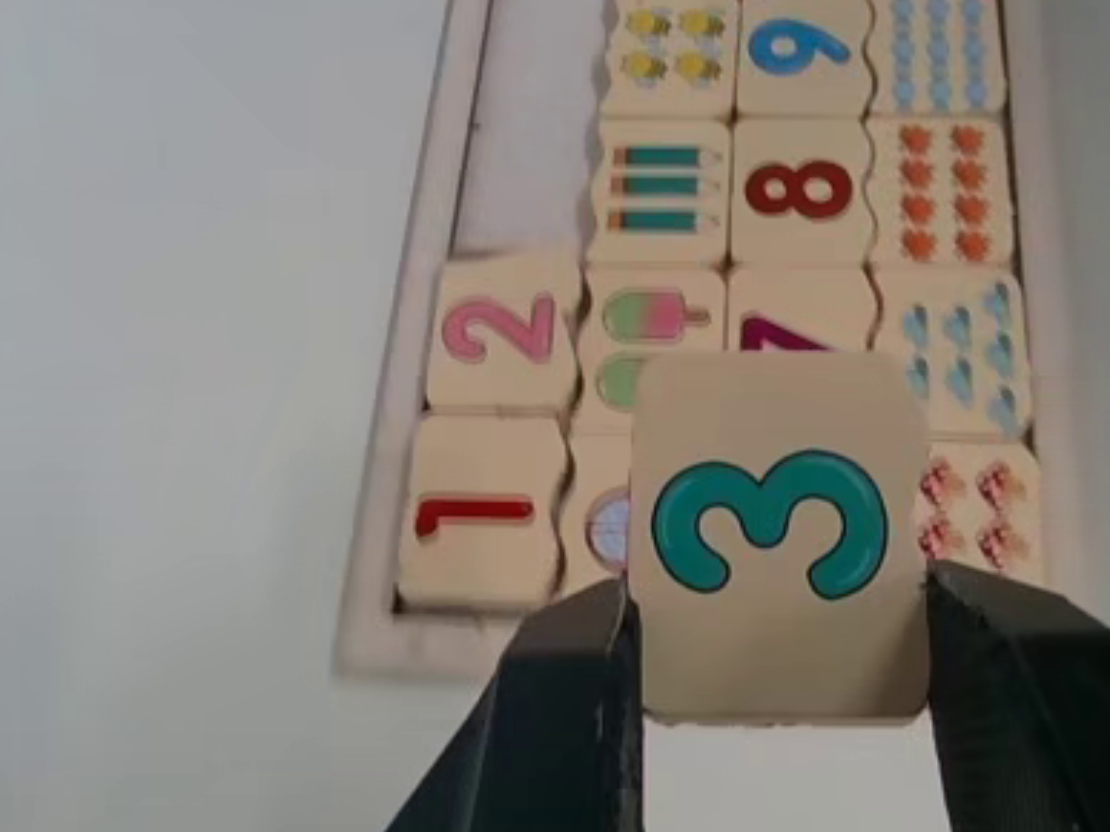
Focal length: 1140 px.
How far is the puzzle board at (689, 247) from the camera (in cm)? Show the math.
True size: about 12.9 cm
Edges: (402, 266), (1054, 225)
Apparent size = sqrt((1054 - 402)^2 + (266 - 225)^2) = 653 px
Distance from the camera = focal length * true size / apparent size = 1140 * 12.9 / 653 = 22.5 cm
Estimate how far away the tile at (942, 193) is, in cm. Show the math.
True size: about 2.8 cm
Edges: (867, 193), (1011, 193)
Apparent size = 1011 - 867 = 144 px
Distance from the camera = focal length * true size / apparent size = 1140 * 2.8 / 144 = 22.2 cm
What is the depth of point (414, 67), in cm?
24.5
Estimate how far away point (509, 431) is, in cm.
20.8
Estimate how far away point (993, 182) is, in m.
0.224
